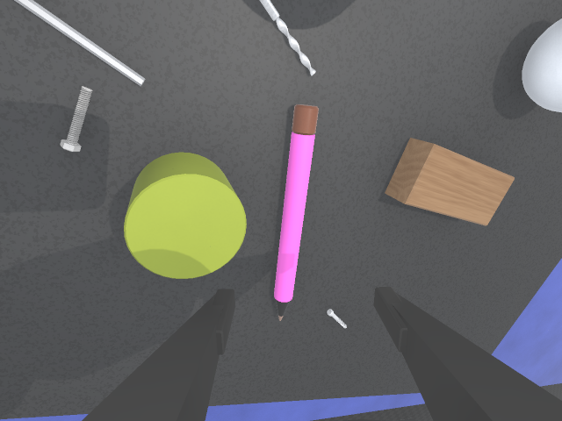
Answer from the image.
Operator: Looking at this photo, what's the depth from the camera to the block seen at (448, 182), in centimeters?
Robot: 18
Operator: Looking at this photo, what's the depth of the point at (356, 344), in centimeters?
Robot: 25
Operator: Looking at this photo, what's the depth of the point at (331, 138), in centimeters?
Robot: 17
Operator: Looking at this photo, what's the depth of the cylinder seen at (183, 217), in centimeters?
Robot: 12
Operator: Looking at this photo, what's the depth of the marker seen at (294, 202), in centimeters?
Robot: 16
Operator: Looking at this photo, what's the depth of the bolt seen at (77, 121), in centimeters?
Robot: 12
